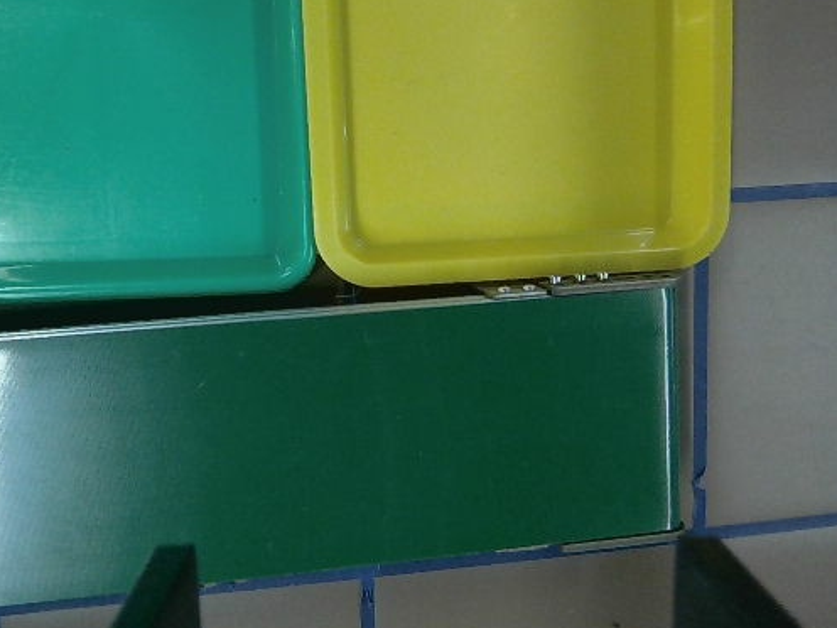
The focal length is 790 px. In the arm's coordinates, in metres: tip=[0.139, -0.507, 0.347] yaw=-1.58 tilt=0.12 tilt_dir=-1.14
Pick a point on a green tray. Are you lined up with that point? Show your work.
Green tray: at (83, 34)
Going straight down, the gripper lands at: (341, 351)
Gap right in the picture ≈ -0.145 m
Gap up in the picture ≈ 0.187 m
Picture right, in the arm's axes = (cos(yaw), sin(yaw)) = (cos(-1.58), sin(-1.58)) = (-0.009, -1.000)
Picture up, in the arm's axes = (-sin(yaw), cos(yaw)) = (1.000, -0.009)
Move = gap right × picture right + gap up × picture up = -0.145 × (-0.009, -1.000) + 0.187 × (1.000, -0.009) = (0.188, 0.143) m
Target = tip + move = (0.139, -0.507) + (0.188, 0.143) = (0.327, -0.364) m
Distance to move = √(0.188² + 0.143²) = 0.236 m
Lined up (within 0.02 m)? 0.236 ≥ 0.02, so no
